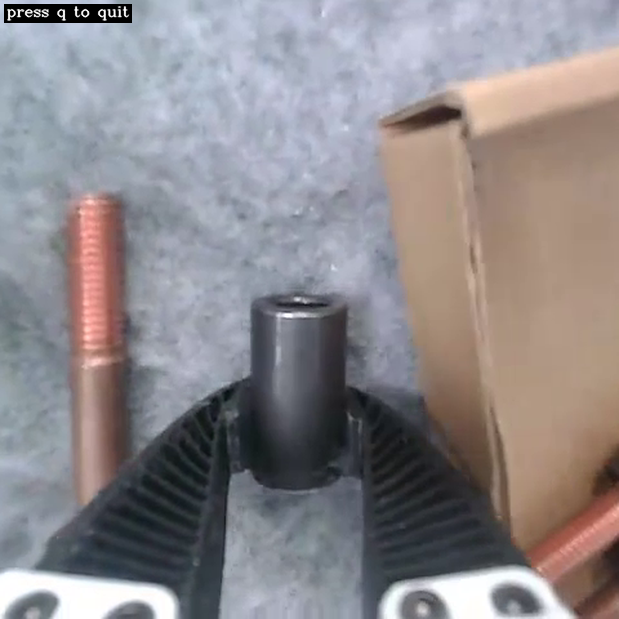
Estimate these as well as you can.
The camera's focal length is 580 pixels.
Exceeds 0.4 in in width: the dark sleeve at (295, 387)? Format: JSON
{"value": true}
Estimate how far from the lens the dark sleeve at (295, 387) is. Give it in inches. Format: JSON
{"value_in": 5}
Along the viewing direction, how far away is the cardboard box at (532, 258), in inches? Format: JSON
{"value_in": 6}
